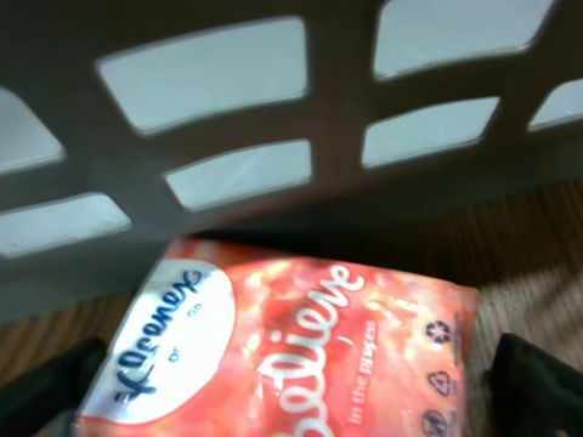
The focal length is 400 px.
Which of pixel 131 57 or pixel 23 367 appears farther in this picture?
pixel 23 367

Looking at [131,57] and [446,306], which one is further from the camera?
[446,306]

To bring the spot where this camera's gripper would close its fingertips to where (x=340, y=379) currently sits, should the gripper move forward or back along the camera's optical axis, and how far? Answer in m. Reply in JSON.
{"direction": "back", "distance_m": 0.018}

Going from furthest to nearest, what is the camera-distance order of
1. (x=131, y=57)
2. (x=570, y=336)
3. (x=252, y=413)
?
(x=570, y=336), (x=252, y=413), (x=131, y=57)

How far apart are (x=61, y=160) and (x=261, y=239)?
55mm

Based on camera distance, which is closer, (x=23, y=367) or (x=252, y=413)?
(x=252, y=413)

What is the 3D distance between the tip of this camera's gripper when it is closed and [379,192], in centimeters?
4.5

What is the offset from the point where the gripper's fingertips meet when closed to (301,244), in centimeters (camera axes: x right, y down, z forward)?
(0.1, -2.6, 2.2)

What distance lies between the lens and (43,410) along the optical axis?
0.074 metres

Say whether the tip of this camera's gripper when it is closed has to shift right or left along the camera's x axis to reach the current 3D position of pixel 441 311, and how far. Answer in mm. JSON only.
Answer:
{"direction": "right", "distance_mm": 31}

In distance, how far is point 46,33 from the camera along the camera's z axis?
1.80 inches

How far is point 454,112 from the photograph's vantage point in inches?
2.92

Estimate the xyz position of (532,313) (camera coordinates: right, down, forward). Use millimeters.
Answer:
(67, 27, 107)

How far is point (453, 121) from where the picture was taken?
0.253ft

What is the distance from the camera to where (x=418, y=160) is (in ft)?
0.284

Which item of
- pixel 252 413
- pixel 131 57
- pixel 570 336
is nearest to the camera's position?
pixel 131 57

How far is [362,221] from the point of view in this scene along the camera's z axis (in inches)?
4.50

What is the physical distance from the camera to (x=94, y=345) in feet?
0.299

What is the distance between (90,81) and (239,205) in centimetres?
4.1

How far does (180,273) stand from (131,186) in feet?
0.084

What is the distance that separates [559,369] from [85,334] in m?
0.120

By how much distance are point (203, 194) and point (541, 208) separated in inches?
4.30

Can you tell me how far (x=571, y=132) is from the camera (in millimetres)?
92

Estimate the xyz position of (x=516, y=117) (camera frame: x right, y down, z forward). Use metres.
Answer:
(0.047, -0.021, 0.080)

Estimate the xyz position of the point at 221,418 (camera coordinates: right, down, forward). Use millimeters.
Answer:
(-13, 38, 75)

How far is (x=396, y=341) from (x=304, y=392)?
0.022m

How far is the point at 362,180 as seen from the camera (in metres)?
0.089
